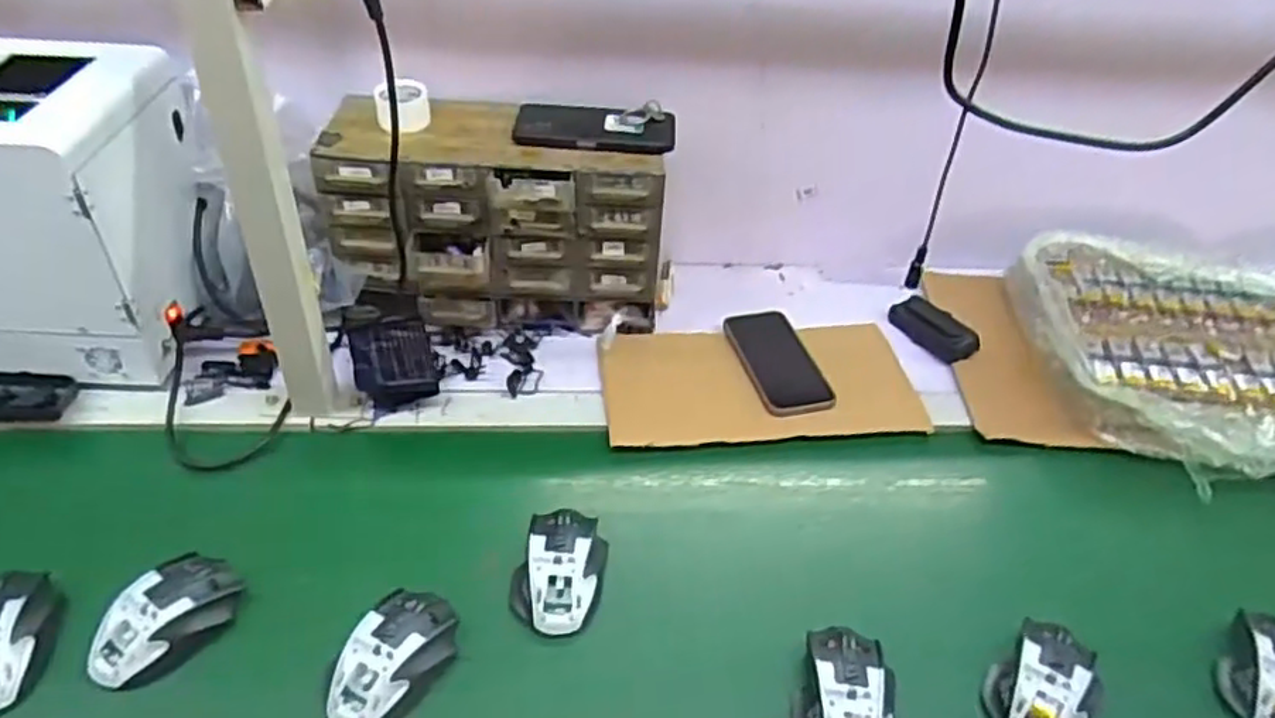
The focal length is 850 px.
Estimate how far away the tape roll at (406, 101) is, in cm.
87.0
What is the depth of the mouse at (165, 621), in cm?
67.2
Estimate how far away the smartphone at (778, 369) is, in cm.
94.3
